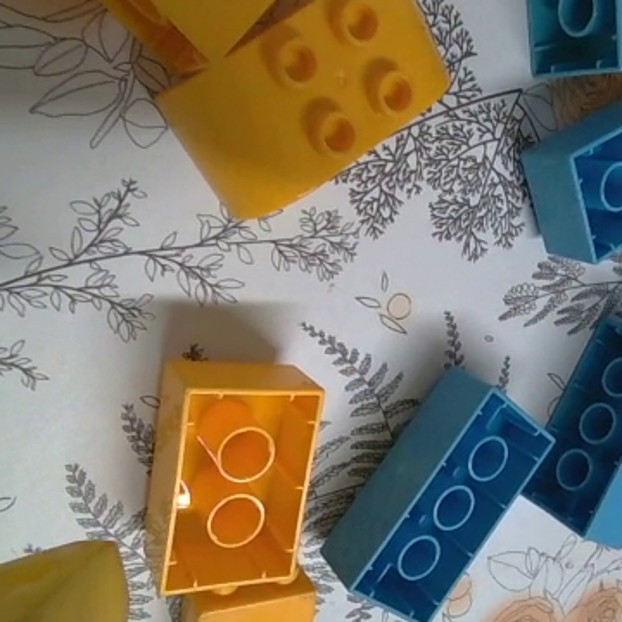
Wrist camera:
Would the gripper need to travel left to come in line with the blue brick at (469, 450), which stays still? No.
In this image, would the orange-yellow lego at (337, 76) be right or left of the blue brick at (469, 450)? Left.
Should the blue brick at (469, 450) go down or up in the frame in order to reach the orange-yellow lego at (337, 76)? Up.
